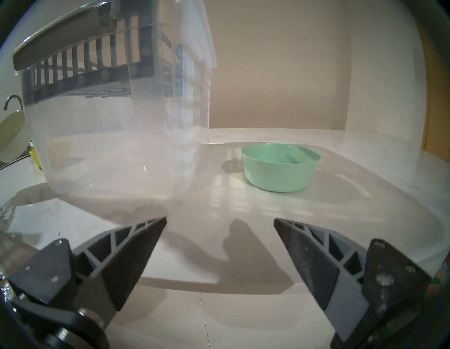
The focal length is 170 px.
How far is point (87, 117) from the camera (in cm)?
17.4
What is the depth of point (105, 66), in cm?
15.1
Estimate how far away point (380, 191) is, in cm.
22.8
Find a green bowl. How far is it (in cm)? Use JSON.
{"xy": [280, 168], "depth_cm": 20.6}
